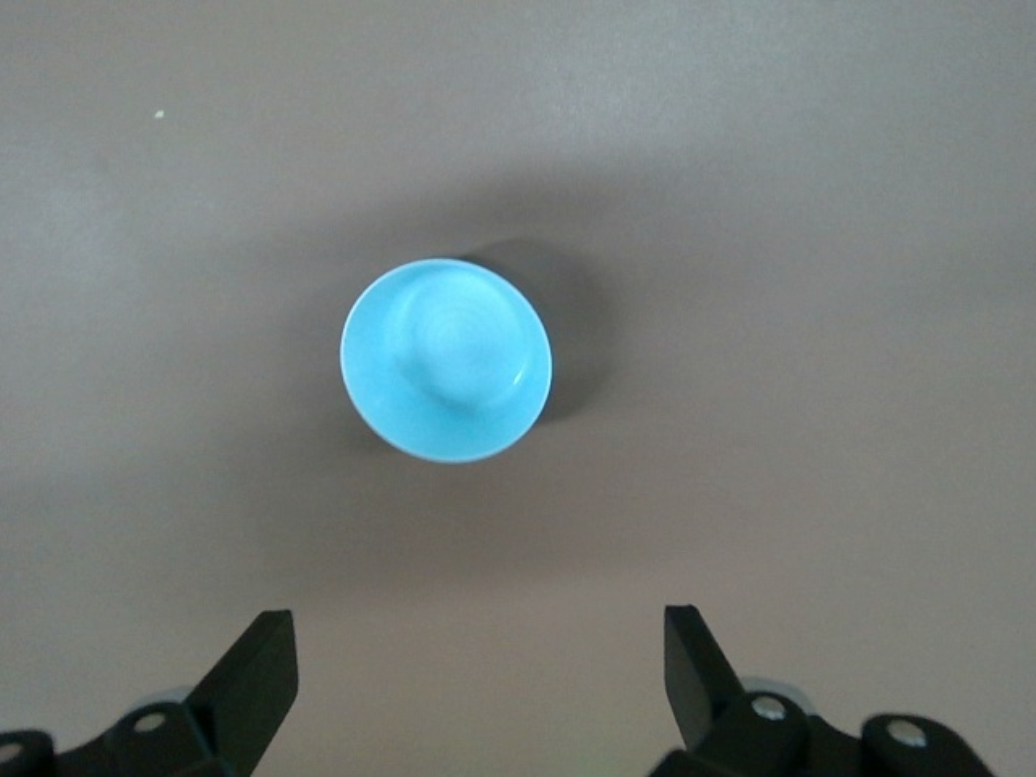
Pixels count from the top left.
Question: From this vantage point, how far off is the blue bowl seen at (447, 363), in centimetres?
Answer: Its depth is about 40 centimetres.

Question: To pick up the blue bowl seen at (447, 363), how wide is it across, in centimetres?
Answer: That'd be about 12 centimetres.

